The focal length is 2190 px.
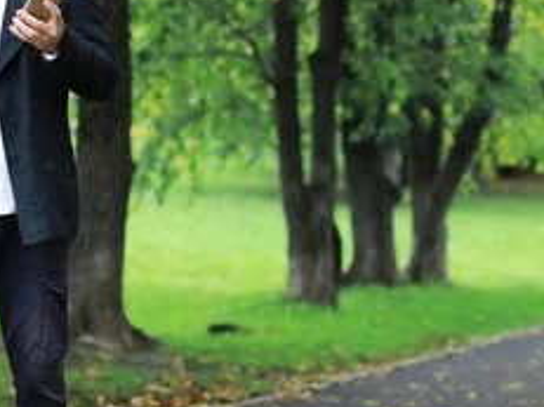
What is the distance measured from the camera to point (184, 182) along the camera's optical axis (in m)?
55.7

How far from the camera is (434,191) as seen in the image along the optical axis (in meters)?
27.6

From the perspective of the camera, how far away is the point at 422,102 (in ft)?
85.2

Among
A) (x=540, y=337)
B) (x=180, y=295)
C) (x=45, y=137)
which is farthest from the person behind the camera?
(x=180, y=295)

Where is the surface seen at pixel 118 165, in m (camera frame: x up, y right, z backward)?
(0.28, -1.15, -16.67)

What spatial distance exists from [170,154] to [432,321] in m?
4.78

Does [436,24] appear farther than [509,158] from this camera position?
No

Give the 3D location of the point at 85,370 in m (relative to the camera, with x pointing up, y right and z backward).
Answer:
(-1.19, -1.33, -15.73)

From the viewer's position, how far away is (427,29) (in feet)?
79.1

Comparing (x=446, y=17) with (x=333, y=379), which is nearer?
(x=333, y=379)

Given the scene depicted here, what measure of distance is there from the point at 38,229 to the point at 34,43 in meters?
0.67

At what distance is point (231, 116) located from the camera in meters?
25.8

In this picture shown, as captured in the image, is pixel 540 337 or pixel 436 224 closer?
pixel 540 337

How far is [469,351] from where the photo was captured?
19659 millimetres

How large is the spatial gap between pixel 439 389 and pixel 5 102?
30.1 ft

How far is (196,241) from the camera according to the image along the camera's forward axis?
1523 inches

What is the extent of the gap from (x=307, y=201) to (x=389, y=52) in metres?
2.14

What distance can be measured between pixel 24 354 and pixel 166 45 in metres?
16.8

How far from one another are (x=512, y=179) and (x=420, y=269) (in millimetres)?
40791

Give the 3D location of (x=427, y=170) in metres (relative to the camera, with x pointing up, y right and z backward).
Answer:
(0.42, 1.98, -27.81)

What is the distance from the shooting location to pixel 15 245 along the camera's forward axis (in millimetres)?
7621

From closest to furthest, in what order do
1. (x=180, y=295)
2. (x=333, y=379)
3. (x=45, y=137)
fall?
1. (x=45, y=137)
2. (x=333, y=379)
3. (x=180, y=295)

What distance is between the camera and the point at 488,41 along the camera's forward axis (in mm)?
26362
